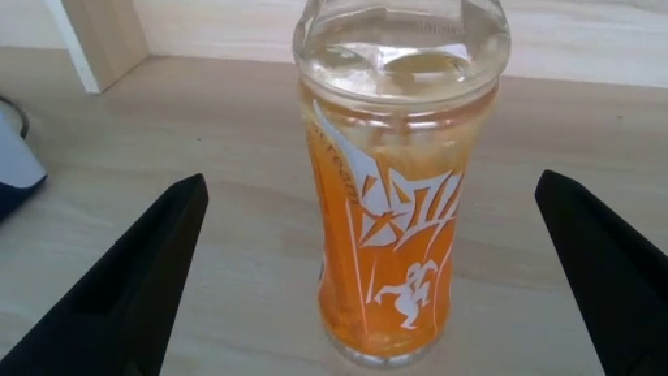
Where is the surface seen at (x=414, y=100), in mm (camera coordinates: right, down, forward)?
(23, -24, 119)

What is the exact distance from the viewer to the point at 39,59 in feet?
1.68

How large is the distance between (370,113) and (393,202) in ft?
0.12

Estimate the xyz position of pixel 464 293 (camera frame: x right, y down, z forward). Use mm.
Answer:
(75, 61, 240)

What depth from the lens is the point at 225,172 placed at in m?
0.33

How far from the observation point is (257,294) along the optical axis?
0.818 ft

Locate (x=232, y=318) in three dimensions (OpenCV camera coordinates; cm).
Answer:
(-5.7, 7.4, 23.9)

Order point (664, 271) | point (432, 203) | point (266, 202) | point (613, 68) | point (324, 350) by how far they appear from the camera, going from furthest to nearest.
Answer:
1. point (613, 68)
2. point (266, 202)
3. point (324, 350)
4. point (432, 203)
5. point (664, 271)

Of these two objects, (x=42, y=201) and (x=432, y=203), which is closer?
(x=432, y=203)

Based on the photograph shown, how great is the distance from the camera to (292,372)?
0.699ft

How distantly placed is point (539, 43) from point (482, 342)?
32.3cm

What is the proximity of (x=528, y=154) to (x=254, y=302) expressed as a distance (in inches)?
9.42

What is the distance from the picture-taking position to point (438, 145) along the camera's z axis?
12.9 centimetres

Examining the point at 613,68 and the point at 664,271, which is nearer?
the point at 664,271

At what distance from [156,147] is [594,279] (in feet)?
1.15

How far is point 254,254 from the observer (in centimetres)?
27.2

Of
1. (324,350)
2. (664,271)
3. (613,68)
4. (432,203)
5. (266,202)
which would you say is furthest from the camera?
(613,68)

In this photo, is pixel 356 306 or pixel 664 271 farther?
pixel 356 306

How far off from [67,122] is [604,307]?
45.4 cm

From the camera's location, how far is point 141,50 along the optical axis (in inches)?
19.27

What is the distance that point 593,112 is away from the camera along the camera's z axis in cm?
37.7

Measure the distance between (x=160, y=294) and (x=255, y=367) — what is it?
147 mm

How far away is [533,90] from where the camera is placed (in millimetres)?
402
